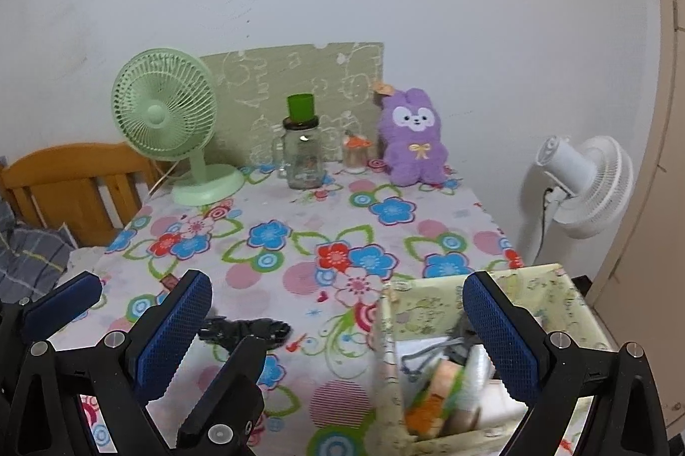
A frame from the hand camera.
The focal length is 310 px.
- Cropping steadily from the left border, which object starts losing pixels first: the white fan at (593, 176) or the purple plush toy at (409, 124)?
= the purple plush toy
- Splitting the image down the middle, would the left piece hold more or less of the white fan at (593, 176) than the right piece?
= less
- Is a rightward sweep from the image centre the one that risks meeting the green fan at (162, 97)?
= no
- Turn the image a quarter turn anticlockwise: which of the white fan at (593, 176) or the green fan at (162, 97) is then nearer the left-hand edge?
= the green fan
